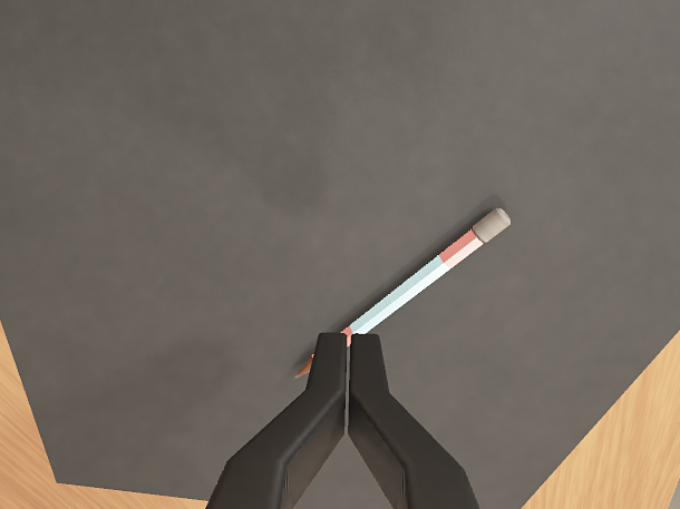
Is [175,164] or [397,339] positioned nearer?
[175,164]

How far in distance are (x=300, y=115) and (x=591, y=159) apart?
99 mm

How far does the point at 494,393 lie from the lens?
222mm

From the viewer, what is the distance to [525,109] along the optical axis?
0.140 m

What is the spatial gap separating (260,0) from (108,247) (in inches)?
4.39

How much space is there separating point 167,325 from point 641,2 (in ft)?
0.683

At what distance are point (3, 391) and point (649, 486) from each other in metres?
0.374

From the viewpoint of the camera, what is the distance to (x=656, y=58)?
0.426 ft

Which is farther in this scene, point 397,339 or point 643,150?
point 397,339

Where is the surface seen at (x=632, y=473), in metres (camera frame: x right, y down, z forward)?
(0.174, 0.131, 0.262)

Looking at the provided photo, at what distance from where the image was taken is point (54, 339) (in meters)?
0.209

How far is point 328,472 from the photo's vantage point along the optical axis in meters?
0.270

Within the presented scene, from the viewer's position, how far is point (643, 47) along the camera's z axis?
0.420 feet

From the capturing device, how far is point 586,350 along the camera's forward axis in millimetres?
202

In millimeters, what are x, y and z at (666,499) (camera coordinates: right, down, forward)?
(206, 155, 278)

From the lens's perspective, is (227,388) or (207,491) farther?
(207,491)

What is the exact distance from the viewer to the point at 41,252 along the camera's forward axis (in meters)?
0.179

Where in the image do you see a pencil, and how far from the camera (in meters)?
(426, 275), 0.171 meters
